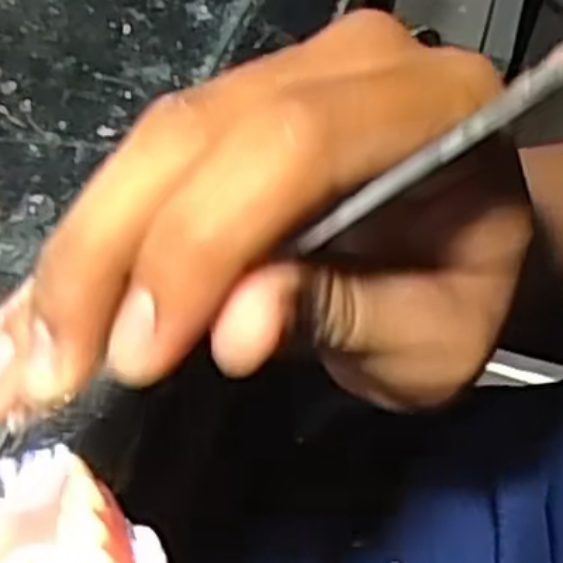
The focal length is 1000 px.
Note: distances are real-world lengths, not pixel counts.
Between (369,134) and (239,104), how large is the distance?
24 millimetres

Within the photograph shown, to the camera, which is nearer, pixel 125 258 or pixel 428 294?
pixel 125 258

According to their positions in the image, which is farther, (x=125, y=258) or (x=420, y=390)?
(x=420, y=390)

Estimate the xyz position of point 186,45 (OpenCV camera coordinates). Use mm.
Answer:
(-35, -87, 364)

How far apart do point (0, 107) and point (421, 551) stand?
0.196 metres

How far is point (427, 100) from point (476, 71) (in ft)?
0.068

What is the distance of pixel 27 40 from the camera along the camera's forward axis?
14.16 inches

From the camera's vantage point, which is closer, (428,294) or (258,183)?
(258,183)

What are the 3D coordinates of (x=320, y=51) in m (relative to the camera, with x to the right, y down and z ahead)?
(0.008, -0.045, 0.195)

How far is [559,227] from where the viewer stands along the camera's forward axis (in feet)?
0.925

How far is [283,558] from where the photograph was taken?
322mm

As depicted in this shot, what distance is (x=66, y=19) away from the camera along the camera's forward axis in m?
0.365

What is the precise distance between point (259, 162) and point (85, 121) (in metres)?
0.185

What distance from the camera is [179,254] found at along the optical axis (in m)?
0.165

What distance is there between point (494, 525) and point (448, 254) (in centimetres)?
9.0

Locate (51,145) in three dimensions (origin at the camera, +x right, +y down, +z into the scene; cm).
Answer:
(-7.7, -4.5, 32.9)

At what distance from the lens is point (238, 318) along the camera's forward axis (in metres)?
0.172

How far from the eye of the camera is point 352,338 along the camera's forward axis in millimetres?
197

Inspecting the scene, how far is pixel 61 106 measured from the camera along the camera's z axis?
0.340 m

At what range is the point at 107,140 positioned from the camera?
0.333m

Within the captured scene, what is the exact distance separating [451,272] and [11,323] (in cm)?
9.0
